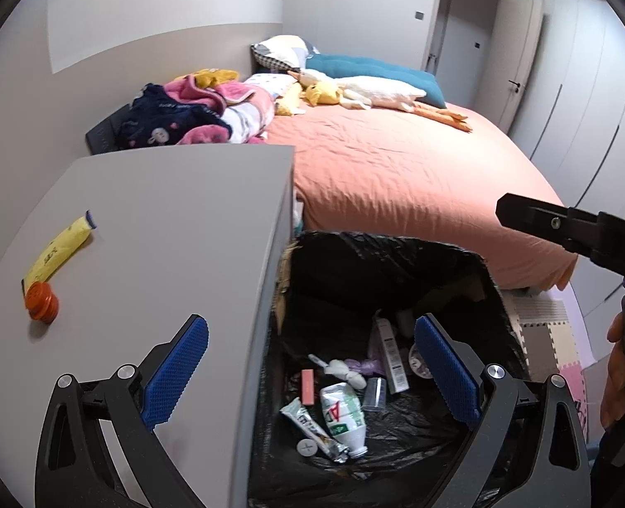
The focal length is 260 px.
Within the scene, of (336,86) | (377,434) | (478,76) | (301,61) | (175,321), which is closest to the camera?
(175,321)

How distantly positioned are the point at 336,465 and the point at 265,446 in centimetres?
22.2

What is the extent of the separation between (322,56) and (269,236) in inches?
78.03

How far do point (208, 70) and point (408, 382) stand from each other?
1105 mm

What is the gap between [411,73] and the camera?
1484 millimetres

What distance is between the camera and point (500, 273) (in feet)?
3.143

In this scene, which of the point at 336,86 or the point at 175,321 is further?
the point at 336,86

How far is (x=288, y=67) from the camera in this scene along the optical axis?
4.467ft

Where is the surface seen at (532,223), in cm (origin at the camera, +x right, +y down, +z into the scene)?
(11.5, -1.6, 9.6)

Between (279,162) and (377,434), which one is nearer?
(279,162)

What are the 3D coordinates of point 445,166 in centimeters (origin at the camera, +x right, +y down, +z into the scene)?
(56.1, -37.0, 93.6)

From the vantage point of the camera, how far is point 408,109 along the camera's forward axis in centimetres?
127.9

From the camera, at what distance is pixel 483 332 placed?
12.82 inches

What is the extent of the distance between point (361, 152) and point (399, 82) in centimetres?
85.7

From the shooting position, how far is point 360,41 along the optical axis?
76.76 inches

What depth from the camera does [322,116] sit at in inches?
44.03

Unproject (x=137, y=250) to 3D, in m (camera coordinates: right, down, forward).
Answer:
(-0.182, -0.004, 0.222)

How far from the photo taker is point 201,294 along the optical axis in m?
0.199

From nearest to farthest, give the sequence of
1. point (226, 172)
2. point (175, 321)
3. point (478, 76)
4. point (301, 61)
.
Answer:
point (175, 321)
point (226, 172)
point (301, 61)
point (478, 76)

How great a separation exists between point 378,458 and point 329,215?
2.208ft

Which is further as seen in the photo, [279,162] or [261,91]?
[261,91]

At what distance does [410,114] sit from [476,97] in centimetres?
243.4

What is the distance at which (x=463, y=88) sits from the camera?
2805mm
